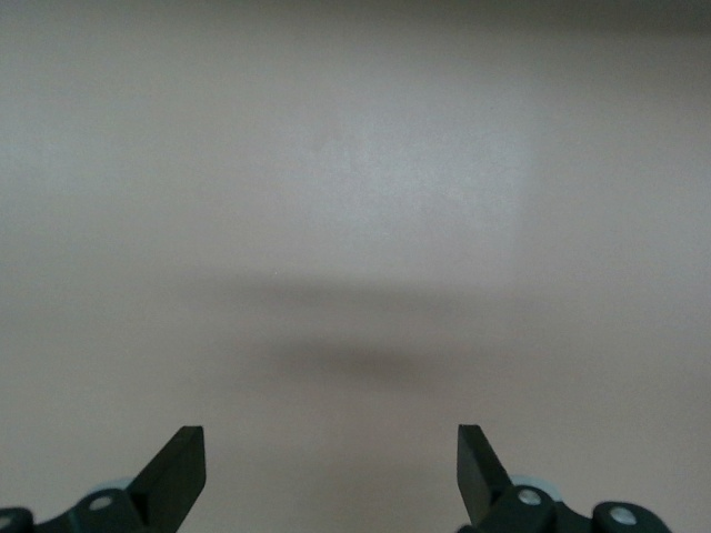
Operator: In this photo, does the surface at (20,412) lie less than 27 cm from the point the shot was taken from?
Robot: no
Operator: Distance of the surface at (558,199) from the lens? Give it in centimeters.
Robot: 48.4 cm
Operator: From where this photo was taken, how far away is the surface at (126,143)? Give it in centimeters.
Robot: 50.2 cm
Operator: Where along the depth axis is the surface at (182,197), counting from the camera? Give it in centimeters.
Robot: 50.5 cm
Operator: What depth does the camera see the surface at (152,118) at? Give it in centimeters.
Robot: 49.8 cm
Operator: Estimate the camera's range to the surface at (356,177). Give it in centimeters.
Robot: 49.3 cm
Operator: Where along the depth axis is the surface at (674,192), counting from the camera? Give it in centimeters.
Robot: 47.8 cm
